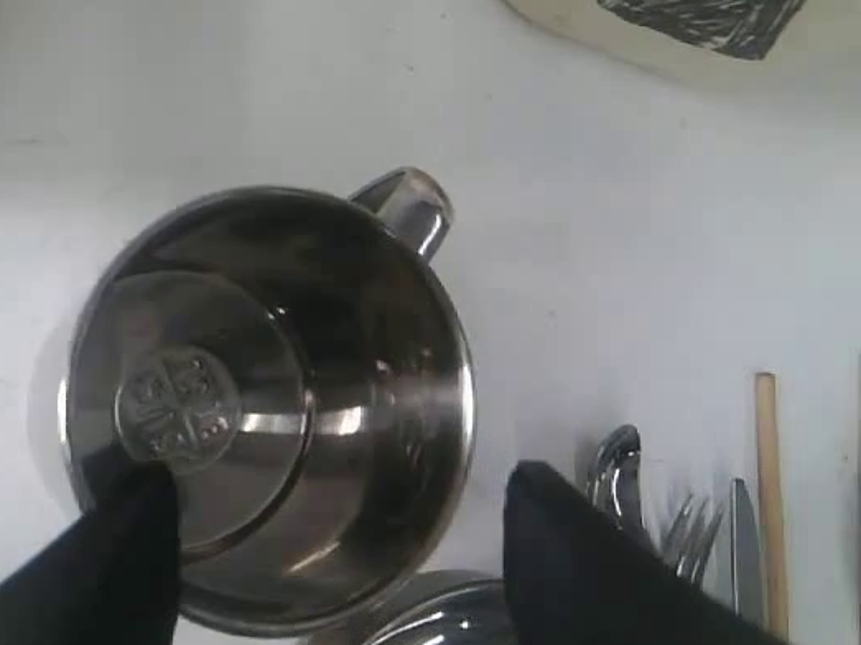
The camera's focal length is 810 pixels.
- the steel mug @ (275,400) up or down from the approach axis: down
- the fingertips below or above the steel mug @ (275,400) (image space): below
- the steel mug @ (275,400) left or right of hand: left
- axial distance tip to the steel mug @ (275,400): 4.1 in
